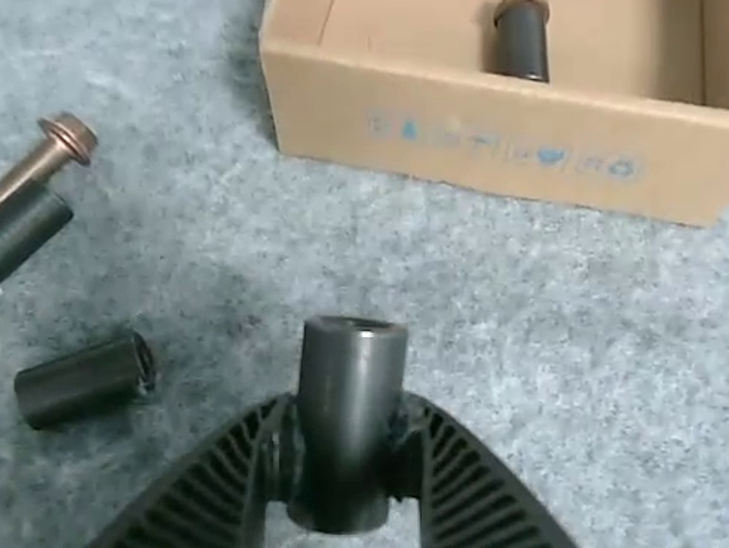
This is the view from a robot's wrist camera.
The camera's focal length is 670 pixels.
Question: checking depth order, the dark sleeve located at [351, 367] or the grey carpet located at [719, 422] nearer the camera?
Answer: the dark sleeve

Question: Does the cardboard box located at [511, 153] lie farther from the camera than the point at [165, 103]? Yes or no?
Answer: no

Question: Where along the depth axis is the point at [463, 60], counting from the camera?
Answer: about 256 mm

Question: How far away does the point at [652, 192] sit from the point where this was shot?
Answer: about 210 mm

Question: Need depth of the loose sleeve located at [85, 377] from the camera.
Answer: about 185 mm

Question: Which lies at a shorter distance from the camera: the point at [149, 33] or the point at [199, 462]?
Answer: the point at [199, 462]

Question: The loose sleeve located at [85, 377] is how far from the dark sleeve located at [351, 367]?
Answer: about 103 mm

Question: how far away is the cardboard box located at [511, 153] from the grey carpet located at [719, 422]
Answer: about 100 mm

